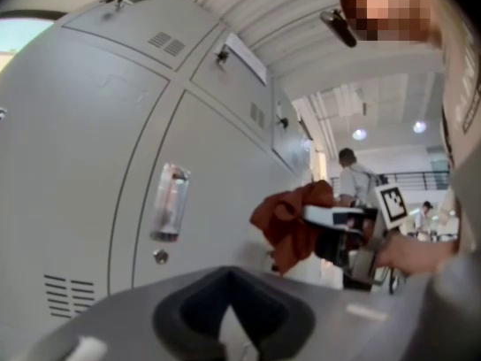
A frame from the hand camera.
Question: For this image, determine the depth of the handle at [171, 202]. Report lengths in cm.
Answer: 18.4 centimetres.

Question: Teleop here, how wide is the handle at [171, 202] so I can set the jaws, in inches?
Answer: 1.8 inches.

